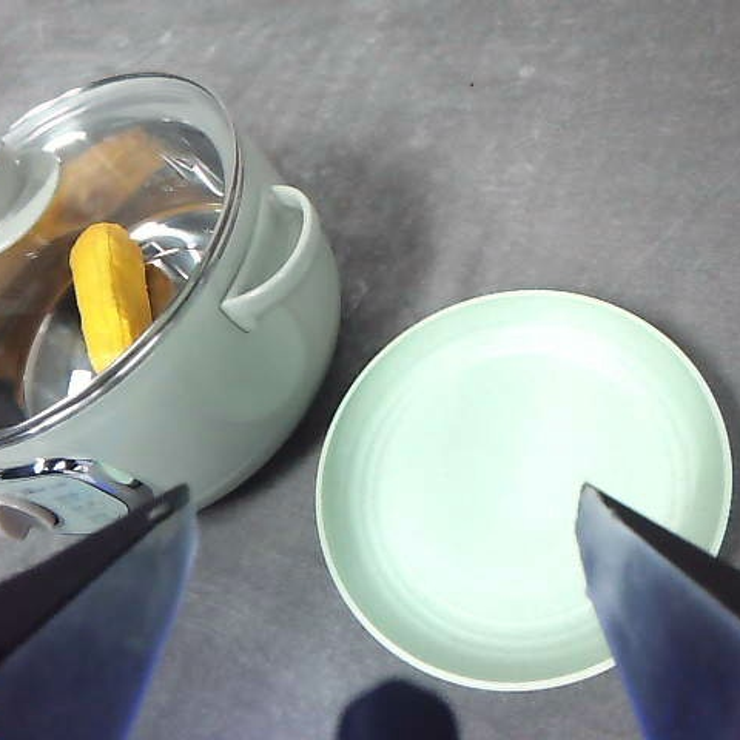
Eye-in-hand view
From the hand's current position, the plate at (521,486) is to the right.
As far as I can tell, the plate at (521,486) is 35 cm from the camera.
